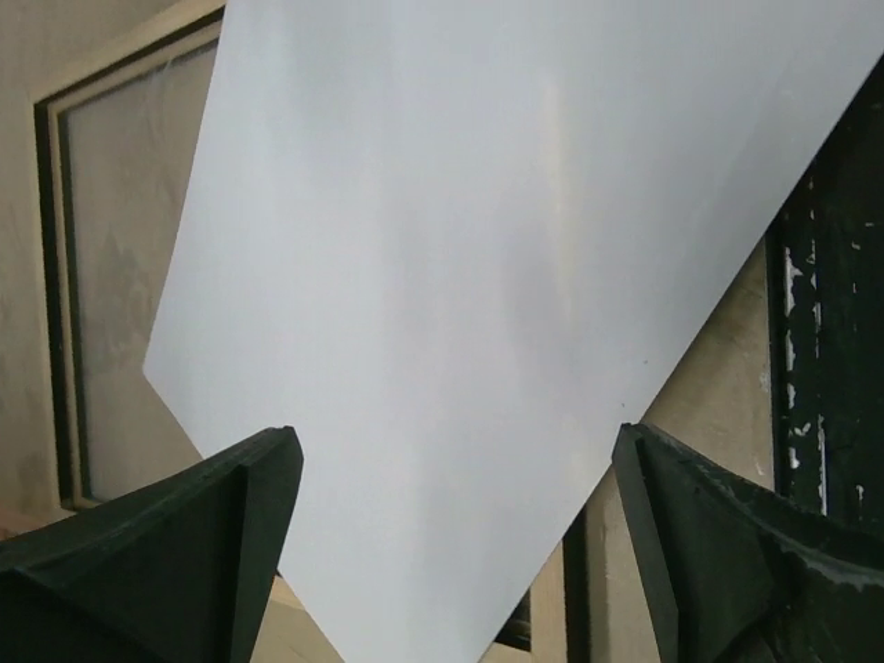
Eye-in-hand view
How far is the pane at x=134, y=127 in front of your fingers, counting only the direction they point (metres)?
0.292 m
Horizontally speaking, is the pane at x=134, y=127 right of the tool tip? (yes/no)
no
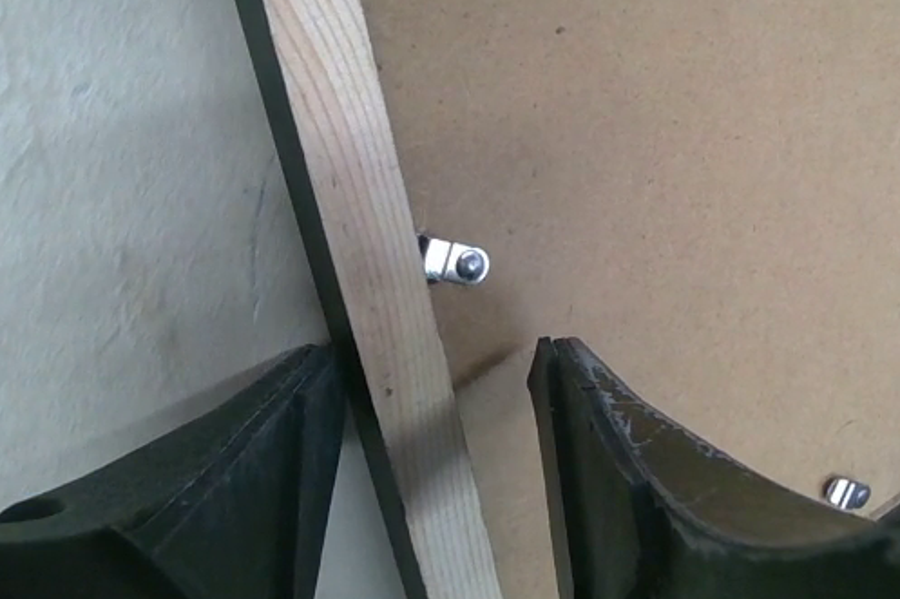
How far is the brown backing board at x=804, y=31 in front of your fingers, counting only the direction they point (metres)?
0.079 m
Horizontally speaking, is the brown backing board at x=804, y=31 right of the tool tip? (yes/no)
yes
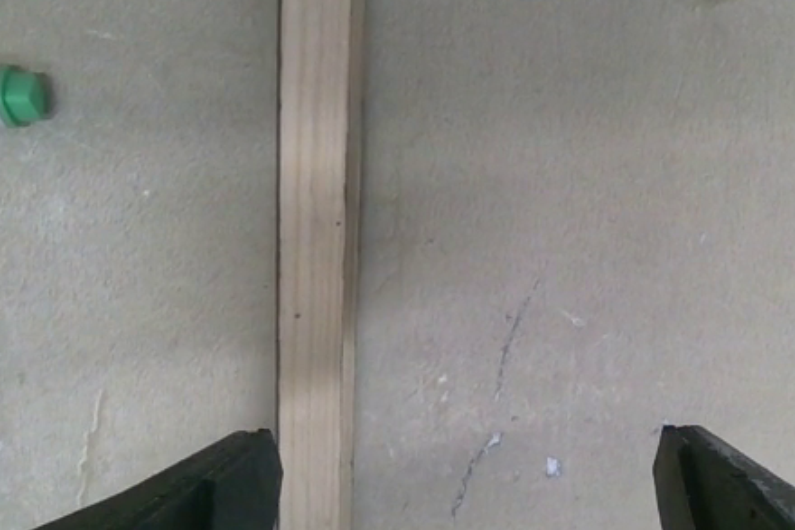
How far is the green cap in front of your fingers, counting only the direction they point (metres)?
0.064 m
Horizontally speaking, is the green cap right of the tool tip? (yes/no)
no
